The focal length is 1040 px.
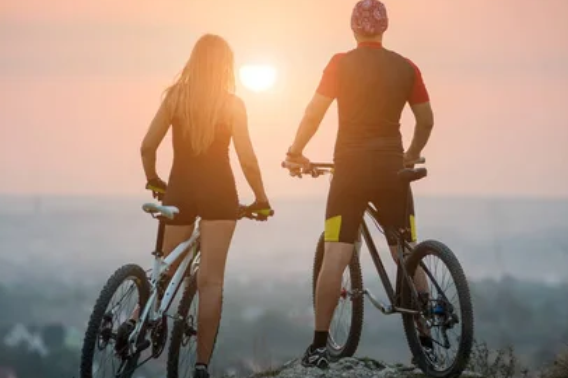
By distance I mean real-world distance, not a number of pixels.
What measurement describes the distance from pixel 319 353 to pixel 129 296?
165 centimetres

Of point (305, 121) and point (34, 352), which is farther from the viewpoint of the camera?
point (34, 352)

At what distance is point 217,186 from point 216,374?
153cm

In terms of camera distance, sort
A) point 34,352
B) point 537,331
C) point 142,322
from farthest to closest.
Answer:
point 34,352 → point 537,331 → point 142,322

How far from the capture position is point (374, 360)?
8613mm

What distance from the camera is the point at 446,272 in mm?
7481

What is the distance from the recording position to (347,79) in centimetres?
791

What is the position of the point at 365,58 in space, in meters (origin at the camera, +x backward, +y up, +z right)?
(-7.92, 1.00, 0.63)

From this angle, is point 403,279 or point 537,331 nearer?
point 403,279

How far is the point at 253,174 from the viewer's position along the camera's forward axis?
26.2 feet

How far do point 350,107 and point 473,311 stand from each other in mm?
1810

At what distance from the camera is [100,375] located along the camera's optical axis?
7.44 meters

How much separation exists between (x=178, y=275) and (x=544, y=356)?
3.26 metres

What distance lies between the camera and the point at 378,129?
7.92m

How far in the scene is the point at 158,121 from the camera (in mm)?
7825

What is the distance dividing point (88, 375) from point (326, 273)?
6.59 ft

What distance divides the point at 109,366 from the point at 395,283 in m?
2.25

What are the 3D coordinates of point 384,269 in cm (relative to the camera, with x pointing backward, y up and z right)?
(-811, -63, 78)

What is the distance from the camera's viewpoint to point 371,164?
790 cm

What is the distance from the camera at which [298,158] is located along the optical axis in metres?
8.43

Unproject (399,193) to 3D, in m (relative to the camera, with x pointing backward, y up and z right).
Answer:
(-7.94, -0.04, 0.88)

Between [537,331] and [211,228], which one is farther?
[537,331]

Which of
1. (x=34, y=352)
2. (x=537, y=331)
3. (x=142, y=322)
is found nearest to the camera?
(x=142, y=322)
